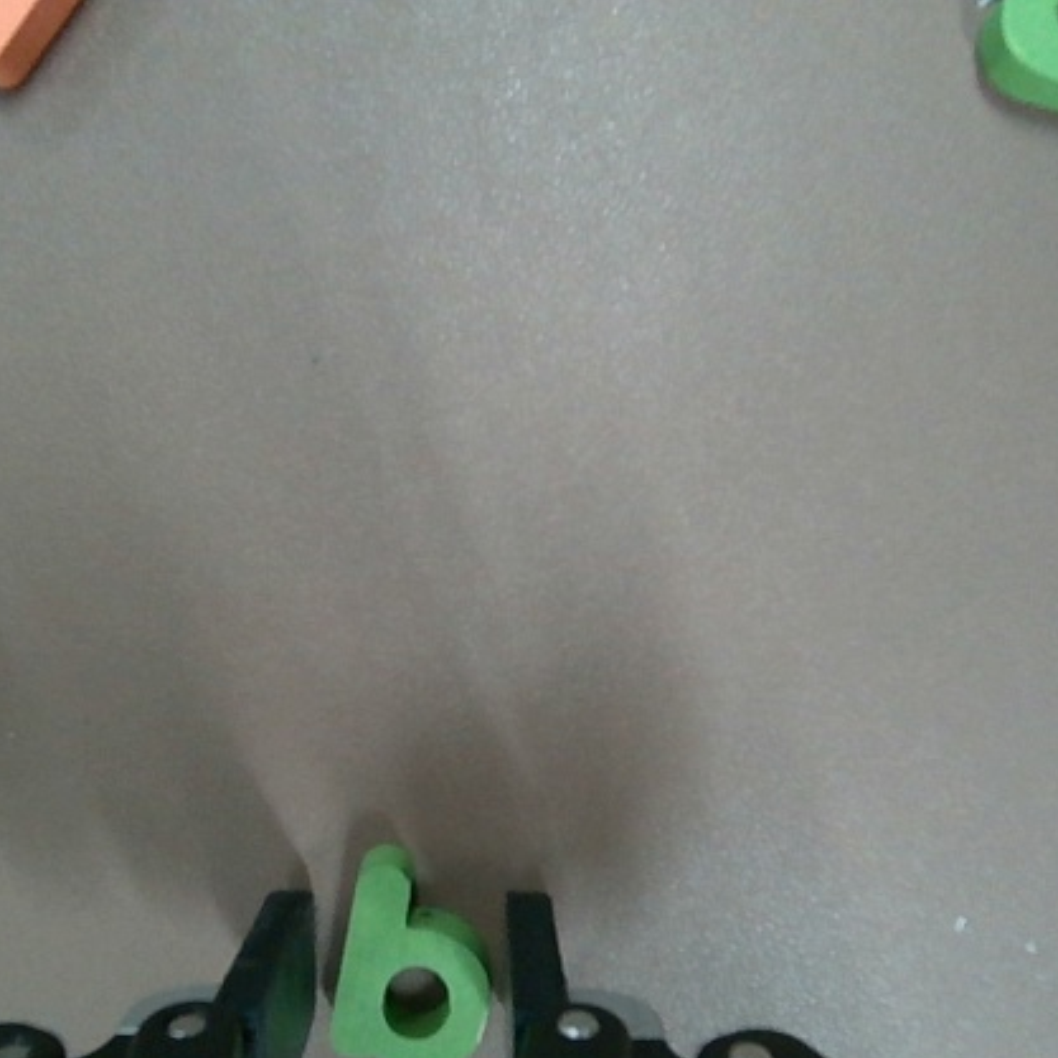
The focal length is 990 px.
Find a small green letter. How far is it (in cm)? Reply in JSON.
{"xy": [391, 937], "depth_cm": 15.0}
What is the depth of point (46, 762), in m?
0.16
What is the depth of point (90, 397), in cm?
15.3
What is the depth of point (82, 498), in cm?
15.4
